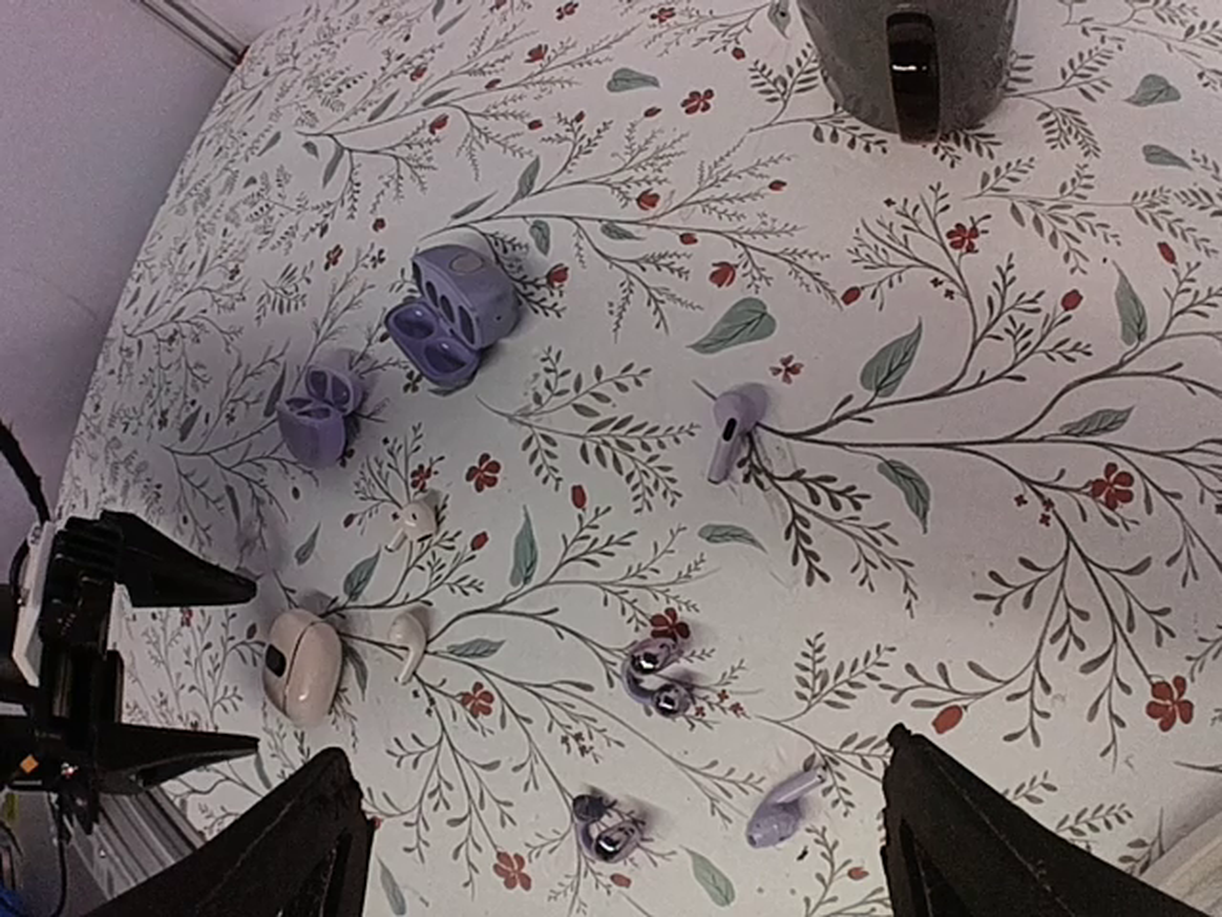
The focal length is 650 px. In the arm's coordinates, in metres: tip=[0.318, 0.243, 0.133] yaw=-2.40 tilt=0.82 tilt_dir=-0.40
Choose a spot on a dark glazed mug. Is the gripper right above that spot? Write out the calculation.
Dark glazed mug: at (919, 67)
Going straight down, the gripper lands at: (776, 705)
Offset right in the picture ≈ 0.080 m
Offset up in the picture ≈ 0.176 m
Picture right, in the arm's axes = (cos(yaw), sin(yaw)) = (cos(-2.40), sin(-2.40)) = (-0.737, -0.675)
Picture up, in the arm's axes = (-sin(yaw), cos(yaw)) = (0.675, -0.737)
Move = offset right × picture right + offset up × picture up = 0.080 × (-0.737, -0.675) + 0.176 × (0.675, -0.737) = (0.060, -0.184) m
New position = tip + move = (0.318, 0.243) + (0.060, -0.184) = (0.378, 0.059) m
Length of the move = √(0.060² + (-0.184)²) = 0.194 m
Lined up (within 0.02 m)? 0.194 ≥ 0.02, so no
